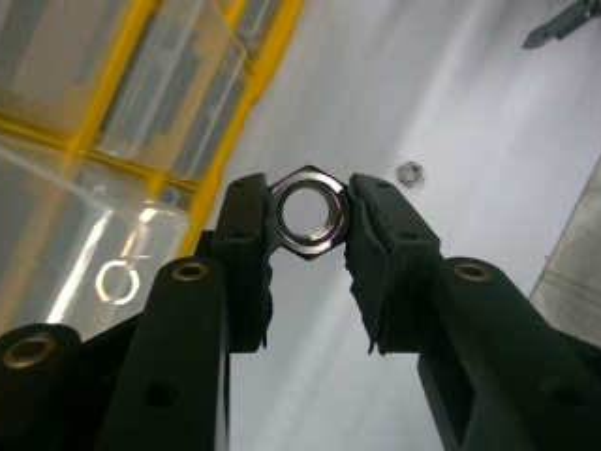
Depth reading at the surface at column 346, row 393? (Unit: millimeters) A rough figure will do.

around 382mm

How far back from the lens is the surface at column 357, row 389? (Unit: millimeters) A rough figure will do.

around 381mm

Depth to the surface at column 549, row 218, please. (Unit: millimeters) A rough figure will do.

around 370mm

Estimate the camera's range to the surface at column 201, row 123. (Unit: millimeters) A rough figure will do.

around 302mm

For this photo, is the surface at column 215, row 61 or the surface at column 256, row 147 closer to the camera?

the surface at column 215, row 61

